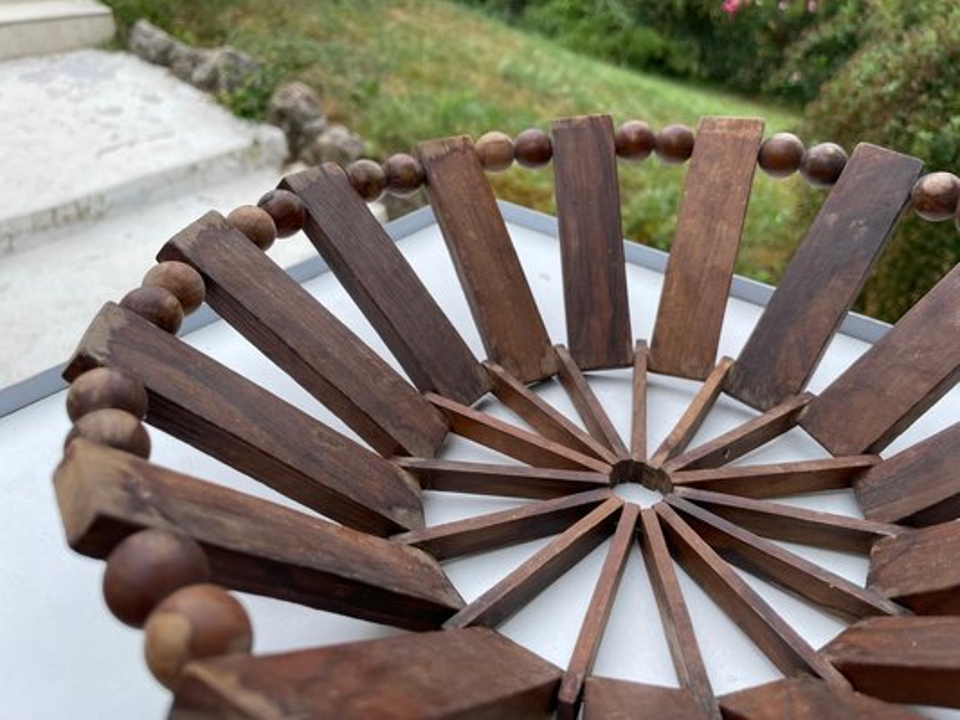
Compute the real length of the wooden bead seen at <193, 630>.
1.7 cm
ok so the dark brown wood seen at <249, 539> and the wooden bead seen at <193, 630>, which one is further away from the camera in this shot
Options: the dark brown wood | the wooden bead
the dark brown wood
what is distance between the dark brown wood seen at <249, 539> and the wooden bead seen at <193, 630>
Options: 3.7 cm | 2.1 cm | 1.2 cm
3.7 cm
